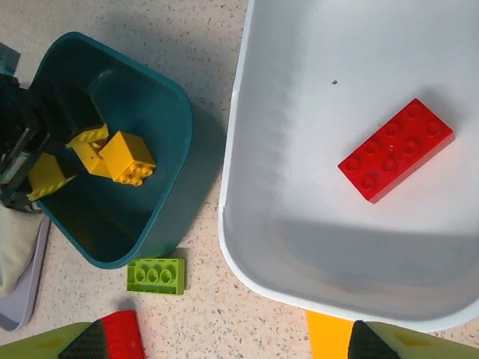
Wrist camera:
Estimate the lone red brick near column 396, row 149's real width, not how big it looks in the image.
0.034 m

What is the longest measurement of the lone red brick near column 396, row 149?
0.063 m

